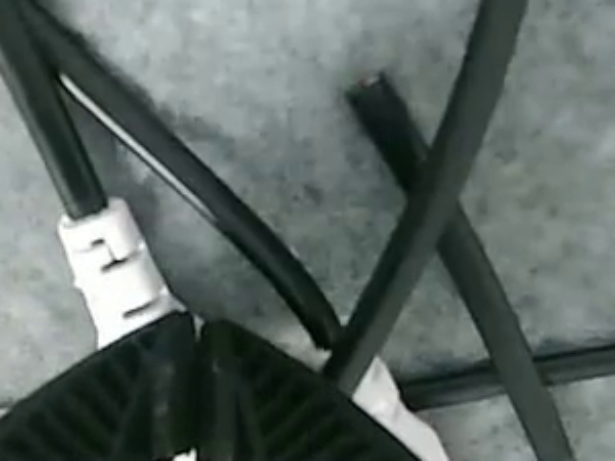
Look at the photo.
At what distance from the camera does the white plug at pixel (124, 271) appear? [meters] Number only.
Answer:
0.121
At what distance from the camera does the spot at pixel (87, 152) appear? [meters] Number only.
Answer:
0.115
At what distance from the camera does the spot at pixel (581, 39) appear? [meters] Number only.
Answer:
0.112
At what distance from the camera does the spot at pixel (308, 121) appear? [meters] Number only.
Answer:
0.117
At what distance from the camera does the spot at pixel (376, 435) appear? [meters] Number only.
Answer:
0.103
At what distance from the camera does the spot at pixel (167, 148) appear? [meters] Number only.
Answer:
0.114
